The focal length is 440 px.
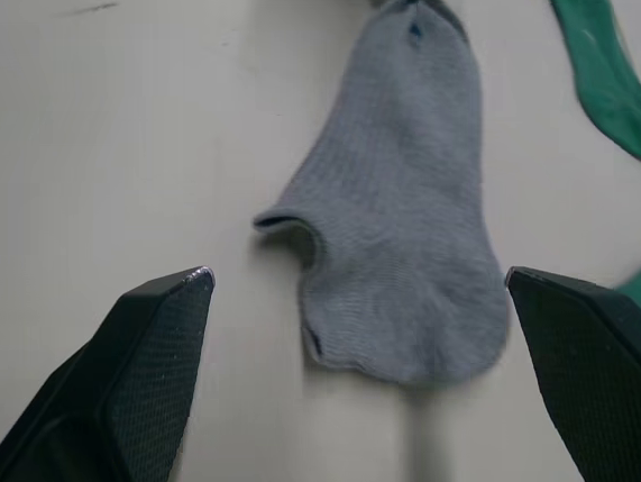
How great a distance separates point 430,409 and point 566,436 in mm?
55

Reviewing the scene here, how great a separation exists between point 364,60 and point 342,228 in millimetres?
86

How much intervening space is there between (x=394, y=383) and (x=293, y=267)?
1.78 inches

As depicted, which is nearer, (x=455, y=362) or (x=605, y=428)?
(x=605, y=428)

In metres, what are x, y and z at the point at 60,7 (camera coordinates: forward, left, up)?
(0.131, 0.079, 0.071)

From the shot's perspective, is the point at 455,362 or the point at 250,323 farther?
the point at 455,362

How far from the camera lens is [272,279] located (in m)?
0.123

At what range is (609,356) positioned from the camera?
67 mm

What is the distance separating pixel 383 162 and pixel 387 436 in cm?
9.1

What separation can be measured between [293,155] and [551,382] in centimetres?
9.8

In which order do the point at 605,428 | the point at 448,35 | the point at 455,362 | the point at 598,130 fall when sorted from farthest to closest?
the point at 598,130 → the point at 448,35 → the point at 455,362 → the point at 605,428

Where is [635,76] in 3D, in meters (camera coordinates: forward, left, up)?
(0.326, -0.242, 0.126)

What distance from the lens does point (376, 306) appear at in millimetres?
134

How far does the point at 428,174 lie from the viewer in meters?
0.166

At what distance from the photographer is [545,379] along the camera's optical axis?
0.088 meters

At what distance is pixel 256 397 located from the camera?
109mm

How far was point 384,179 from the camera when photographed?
0.512 feet

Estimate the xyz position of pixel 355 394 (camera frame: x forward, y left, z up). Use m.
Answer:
(0.122, -0.010, -0.043)

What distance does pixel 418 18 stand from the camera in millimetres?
207

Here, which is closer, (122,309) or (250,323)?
(122,309)

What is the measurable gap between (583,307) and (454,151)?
11.3cm

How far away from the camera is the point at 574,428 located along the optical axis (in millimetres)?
77

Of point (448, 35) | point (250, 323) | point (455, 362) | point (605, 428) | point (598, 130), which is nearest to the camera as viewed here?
point (605, 428)
